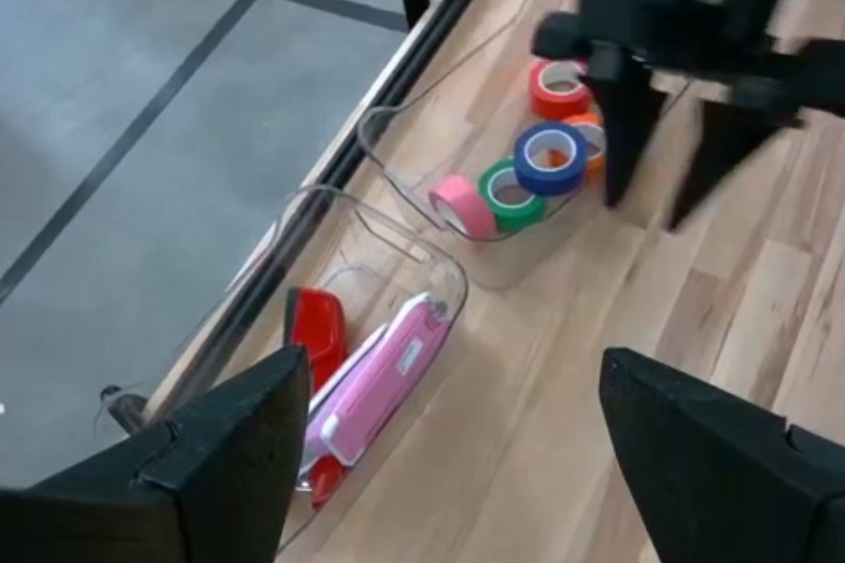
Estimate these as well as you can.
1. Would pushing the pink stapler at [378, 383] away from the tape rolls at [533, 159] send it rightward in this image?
no
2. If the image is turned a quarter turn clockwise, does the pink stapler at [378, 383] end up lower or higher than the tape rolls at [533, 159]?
higher
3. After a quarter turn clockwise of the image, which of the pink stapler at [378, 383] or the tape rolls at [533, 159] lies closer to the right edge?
the tape rolls
